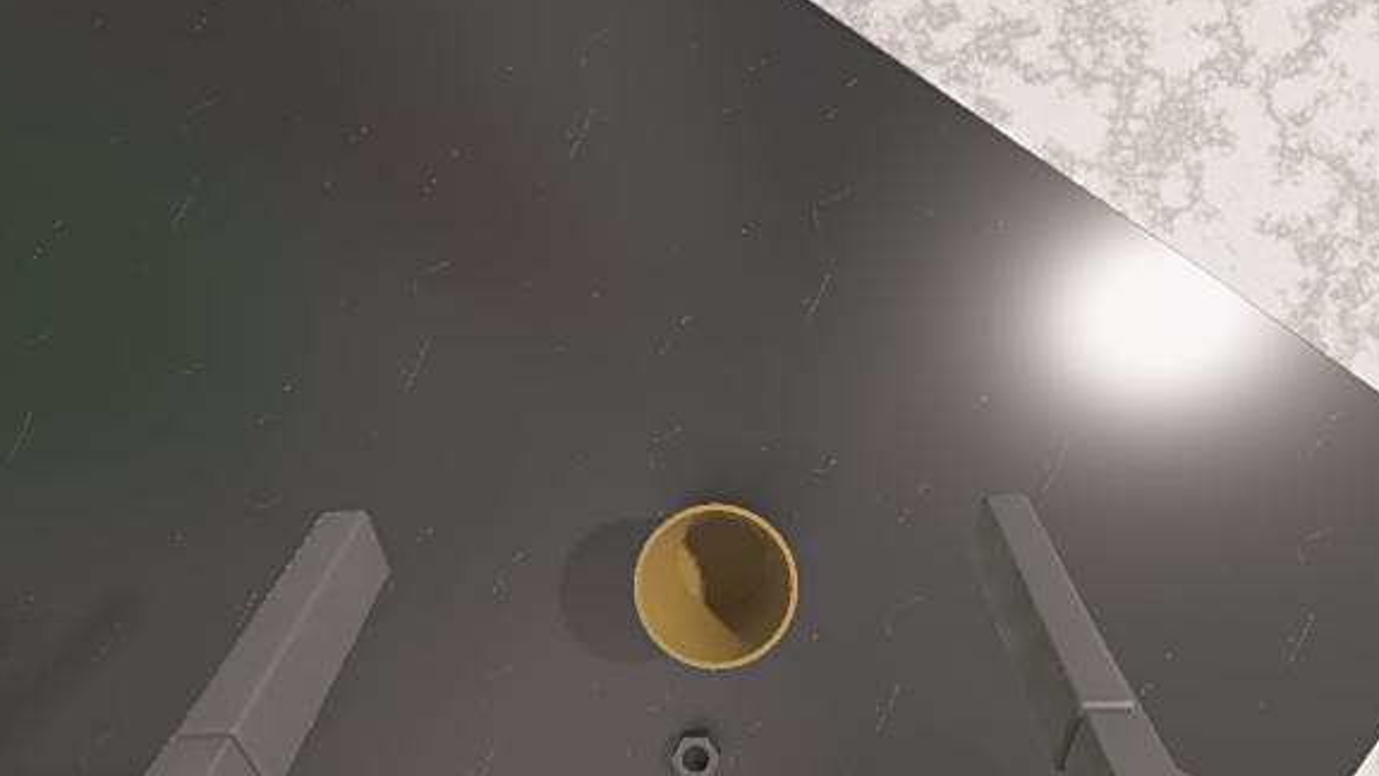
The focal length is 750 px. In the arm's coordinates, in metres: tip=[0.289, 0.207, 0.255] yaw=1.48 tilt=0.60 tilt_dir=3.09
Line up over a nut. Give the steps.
Nut: pixel (695, 767)
Where the gripper would land if it went straight down: (733, 454)
Error right in the picture ≈ -0.028 m
Error up in the picture ≈ -0.191 m
Picture right, in the arm's axes = (cos(yaw), sin(yaw)) = (cos(1.48), sin(1.48)) = (0.091, 0.996)
Picture up, in the arm's axes = (-sin(yaw), cos(yaw)) = (-0.996, 0.091)
Move = error right · picture right + error up · picture up = -0.028 · (0.091, 0.996) + (-0.191) · (-0.996, 0.091) = (0.188, -0.045) m
Target = tip + move = (0.289, 0.207) + (0.188, -0.045) = (0.477, 0.162) m
Distance to move = √(0.188² + (-0.045)²) = 0.193 m
Lined up before moving (within 0.02 m)? 0.193 ≥ 0.02, so no
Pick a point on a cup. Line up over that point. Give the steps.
Cup: pixel (717, 585)
Where the gripper would land if it went straight down: (733, 454)
Error right in the picture ≈ -0.013 m
Error up in the picture ≈ -0.080 m
Picture right, in the arm's axes = (cos(yaw), sin(yaw)) = (cos(1.48), sin(1.48)) = (0.091, 0.996)
Picture up, in the arm's axes = (-sin(yaw), cos(yaw)) = (-0.996, 0.091)
Move = error right · picture right + error up · picture up = -0.013 · (0.091, 0.996) + (-0.080) · (-0.996, 0.091) = (0.078, -0.020) m
Target = tip + move = (0.289, 0.207) + (0.078, -0.020) = (0.367, 0.187) m
Distance to move = √(0.078² + (-0.020)²) = 0.081 m
Lined up before moving (within 0.02 m)? 0.081 ≥ 0.02, so no
